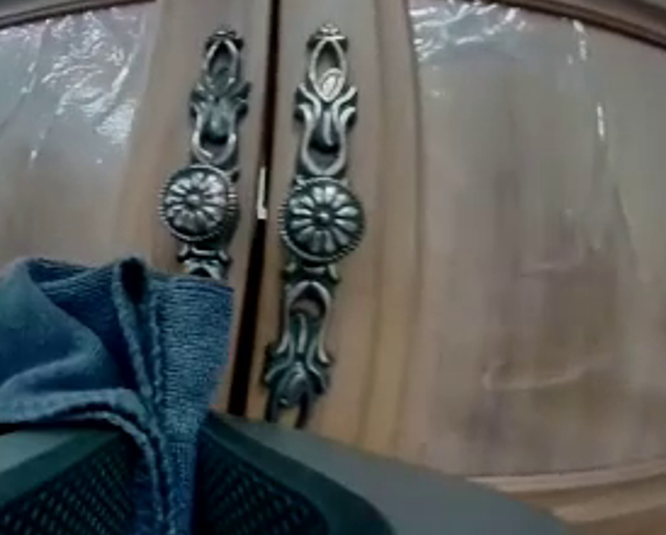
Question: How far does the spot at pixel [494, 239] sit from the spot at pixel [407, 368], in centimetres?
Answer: 5

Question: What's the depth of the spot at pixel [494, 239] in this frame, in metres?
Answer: 0.13

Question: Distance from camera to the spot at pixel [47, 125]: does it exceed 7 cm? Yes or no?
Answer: yes

